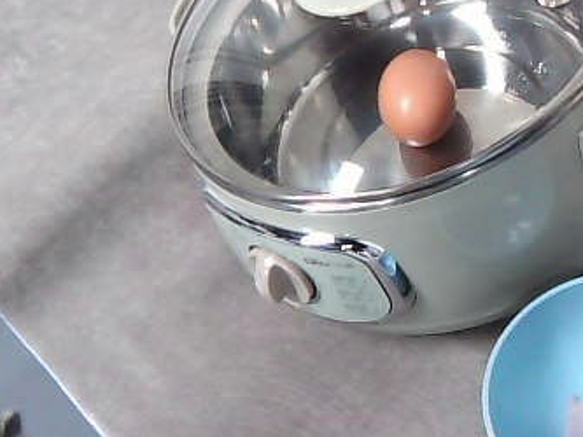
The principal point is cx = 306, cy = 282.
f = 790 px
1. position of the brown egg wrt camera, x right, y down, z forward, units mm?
(58, -97, 416)
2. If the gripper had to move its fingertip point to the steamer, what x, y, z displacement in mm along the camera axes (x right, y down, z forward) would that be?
(56, -45, 211)
